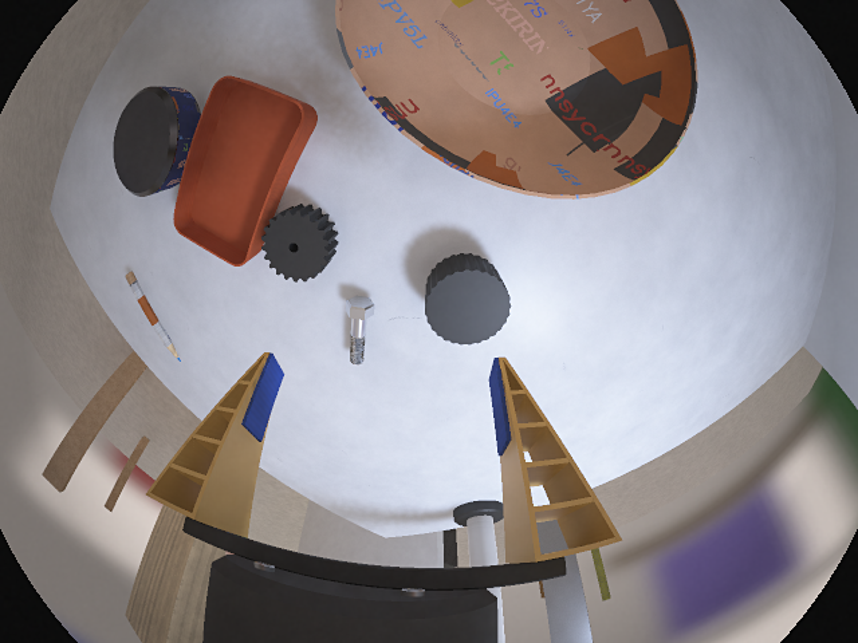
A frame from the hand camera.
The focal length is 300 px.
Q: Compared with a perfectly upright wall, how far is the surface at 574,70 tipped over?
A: 90 degrees
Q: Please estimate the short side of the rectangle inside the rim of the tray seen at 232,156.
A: 7.4 cm
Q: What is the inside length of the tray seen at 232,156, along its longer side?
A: 11.7 cm
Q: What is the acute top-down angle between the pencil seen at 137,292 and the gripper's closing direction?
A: 76 degrees
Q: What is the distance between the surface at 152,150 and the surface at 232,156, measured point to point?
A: 6.5 cm
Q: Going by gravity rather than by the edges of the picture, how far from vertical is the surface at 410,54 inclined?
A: 53 degrees
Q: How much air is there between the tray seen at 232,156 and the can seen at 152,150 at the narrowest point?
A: 0.6 cm
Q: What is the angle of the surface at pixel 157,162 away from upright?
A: 89 degrees
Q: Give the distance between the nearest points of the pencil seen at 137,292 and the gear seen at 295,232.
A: 18.9 cm
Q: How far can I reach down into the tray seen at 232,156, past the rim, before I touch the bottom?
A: 2.1 cm
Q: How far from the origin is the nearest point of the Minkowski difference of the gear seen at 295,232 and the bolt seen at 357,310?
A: 2.9 cm
